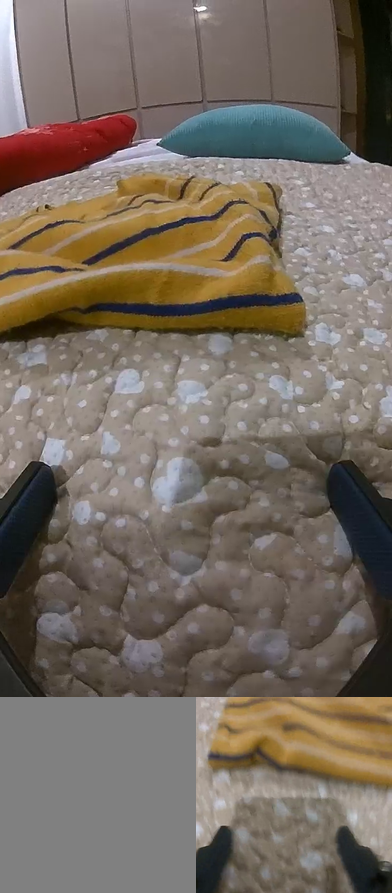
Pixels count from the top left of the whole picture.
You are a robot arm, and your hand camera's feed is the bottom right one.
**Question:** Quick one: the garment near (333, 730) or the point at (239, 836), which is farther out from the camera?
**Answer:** the garment near (333, 730)

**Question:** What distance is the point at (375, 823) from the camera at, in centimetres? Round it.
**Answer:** around 16 centimetres

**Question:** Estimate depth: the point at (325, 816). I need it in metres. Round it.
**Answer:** around 0.16 metres

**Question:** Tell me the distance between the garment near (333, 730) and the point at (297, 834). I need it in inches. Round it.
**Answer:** around 5 inches

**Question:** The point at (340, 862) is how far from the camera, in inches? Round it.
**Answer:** around 5 inches

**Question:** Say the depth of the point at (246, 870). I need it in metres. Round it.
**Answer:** around 0.12 metres

